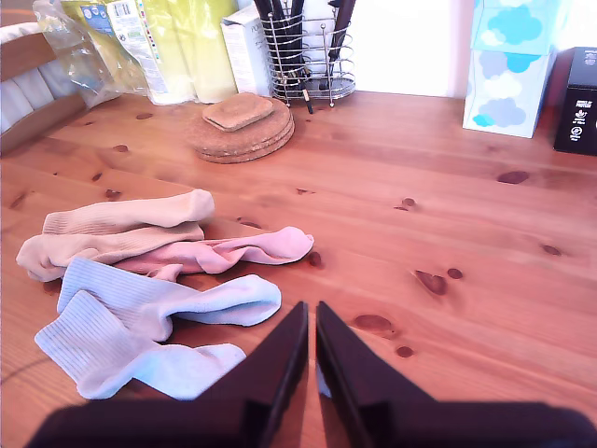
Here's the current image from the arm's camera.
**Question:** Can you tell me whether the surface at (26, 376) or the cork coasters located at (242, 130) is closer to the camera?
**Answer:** The surface at (26, 376), it seems.

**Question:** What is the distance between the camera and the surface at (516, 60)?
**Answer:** The camera is 0.554 metres from the surface at (516, 60).

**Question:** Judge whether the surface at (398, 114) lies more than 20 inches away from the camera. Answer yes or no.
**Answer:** Yes.

